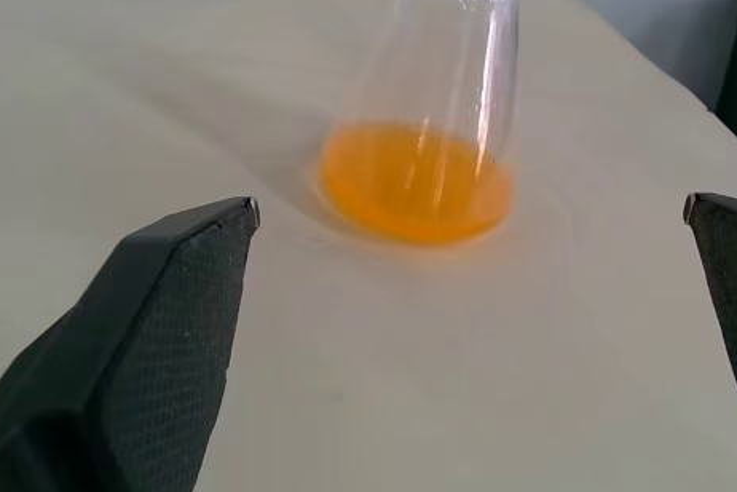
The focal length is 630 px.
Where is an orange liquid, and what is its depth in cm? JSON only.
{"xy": [418, 200], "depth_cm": 31.2}
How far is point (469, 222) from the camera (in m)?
0.315
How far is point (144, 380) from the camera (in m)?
0.063
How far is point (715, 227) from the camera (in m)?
0.095
